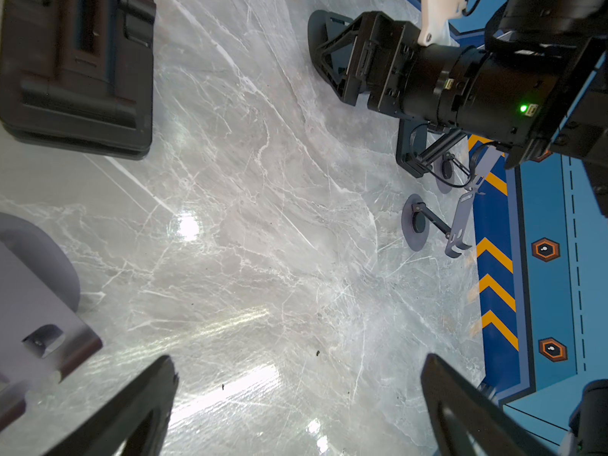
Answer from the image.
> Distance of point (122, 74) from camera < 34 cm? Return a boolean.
True
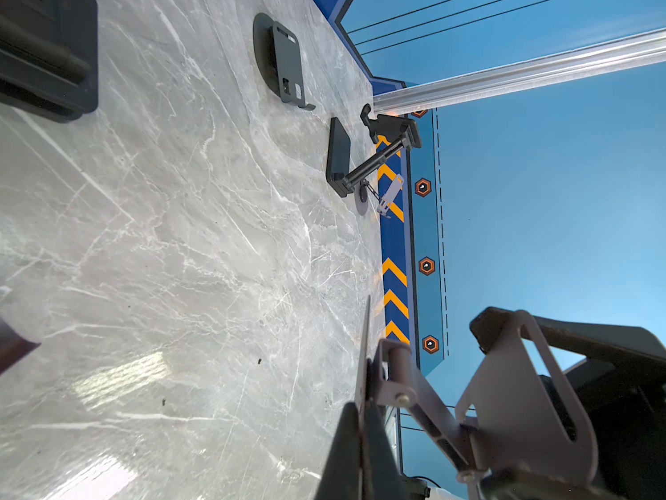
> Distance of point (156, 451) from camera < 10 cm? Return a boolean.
False
